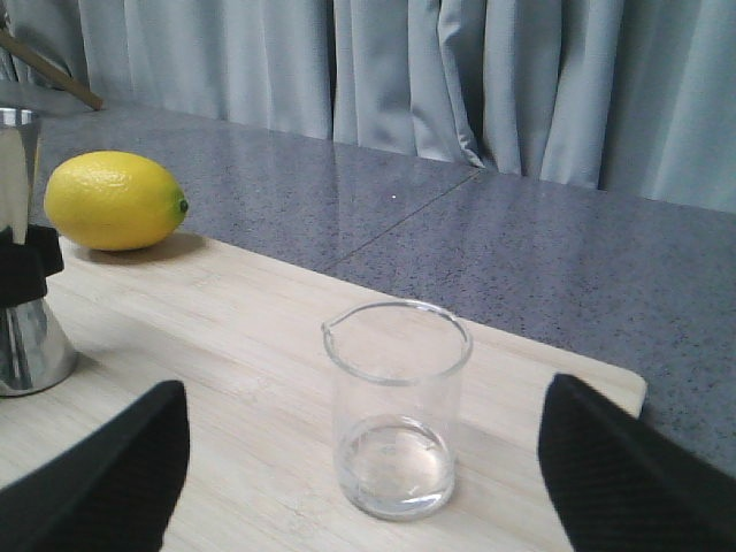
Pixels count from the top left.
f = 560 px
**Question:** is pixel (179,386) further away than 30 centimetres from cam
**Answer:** No

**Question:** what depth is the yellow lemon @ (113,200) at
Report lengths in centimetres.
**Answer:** Around 33.6 centimetres

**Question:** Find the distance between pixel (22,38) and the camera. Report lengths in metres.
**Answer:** Around 0.946 metres

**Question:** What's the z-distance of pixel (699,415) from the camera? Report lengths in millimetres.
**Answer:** Around 266 millimetres

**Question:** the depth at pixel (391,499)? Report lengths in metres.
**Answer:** Around 0.195 metres

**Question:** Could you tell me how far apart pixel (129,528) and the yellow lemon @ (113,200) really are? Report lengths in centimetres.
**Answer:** Around 28.3 centimetres

